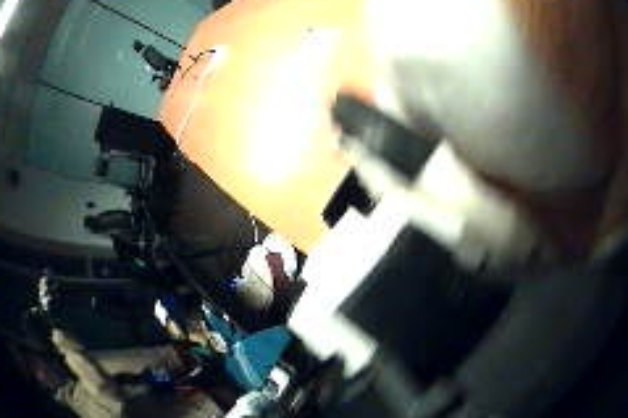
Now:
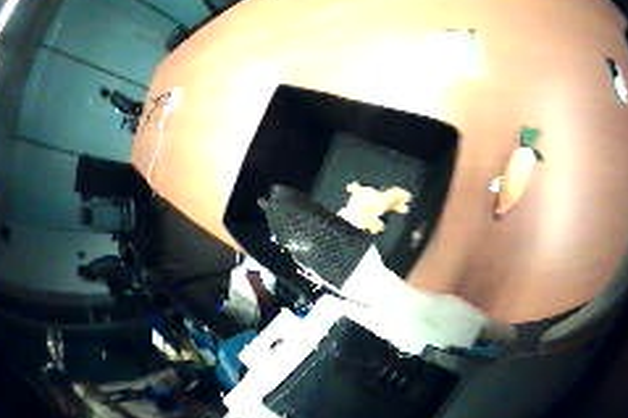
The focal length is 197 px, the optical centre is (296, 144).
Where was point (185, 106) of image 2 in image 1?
[228, 66]
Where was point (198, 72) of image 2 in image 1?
[251, 31]
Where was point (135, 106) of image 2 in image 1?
[167, 64]
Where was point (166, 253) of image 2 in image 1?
[179, 215]
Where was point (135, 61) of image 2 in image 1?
[174, 19]
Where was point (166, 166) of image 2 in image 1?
[199, 126]
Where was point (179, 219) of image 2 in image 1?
[202, 181]
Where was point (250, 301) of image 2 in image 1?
[267, 283]
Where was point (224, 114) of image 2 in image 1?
[283, 78]
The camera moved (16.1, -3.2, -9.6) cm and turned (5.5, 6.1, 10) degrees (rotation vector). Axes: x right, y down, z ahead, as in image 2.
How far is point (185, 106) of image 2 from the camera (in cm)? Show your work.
Match in image 1: (228, 66)
Lens distortion: too large to triangulate
Depth by eye ≈ 117.6 cm
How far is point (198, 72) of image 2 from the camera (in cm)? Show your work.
Match in image 1: (251, 31)
Lens distortion: too large to triangulate
Depth by eye ≈ 120.3 cm
